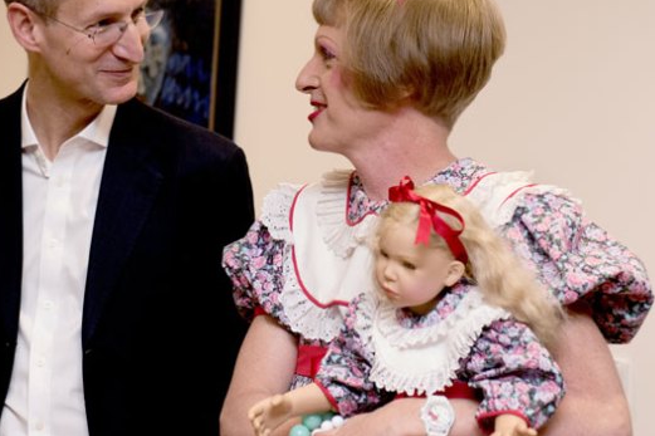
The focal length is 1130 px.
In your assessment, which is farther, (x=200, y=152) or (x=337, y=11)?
(x=200, y=152)

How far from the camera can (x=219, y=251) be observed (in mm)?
2264

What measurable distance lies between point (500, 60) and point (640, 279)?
4.72 feet

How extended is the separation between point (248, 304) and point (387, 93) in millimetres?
430

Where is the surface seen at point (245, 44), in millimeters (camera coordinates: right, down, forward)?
(-240, -510, 3333)

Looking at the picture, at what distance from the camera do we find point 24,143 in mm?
2259

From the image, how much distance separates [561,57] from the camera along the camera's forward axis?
285cm

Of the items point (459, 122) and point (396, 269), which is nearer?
point (396, 269)

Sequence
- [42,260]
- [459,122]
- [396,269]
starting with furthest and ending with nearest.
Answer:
[459,122], [42,260], [396,269]

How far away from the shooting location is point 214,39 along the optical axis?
336 cm

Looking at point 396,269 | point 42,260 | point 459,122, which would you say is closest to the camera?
point 396,269

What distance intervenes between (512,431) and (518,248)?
28 centimetres

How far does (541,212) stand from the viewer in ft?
5.20

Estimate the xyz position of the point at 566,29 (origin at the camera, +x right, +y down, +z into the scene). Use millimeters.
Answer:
(591, -467, 2841)

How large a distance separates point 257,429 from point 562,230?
0.50m

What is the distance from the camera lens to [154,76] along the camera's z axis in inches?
137

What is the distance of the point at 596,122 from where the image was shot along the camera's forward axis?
2801 millimetres

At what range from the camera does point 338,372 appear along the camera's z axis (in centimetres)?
158

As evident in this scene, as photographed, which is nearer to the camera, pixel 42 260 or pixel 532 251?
pixel 532 251

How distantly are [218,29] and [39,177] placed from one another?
1.22 metres

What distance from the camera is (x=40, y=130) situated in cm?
227

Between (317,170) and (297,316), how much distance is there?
1.52m

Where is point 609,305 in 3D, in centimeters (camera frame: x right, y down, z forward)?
(40, 12, 162)
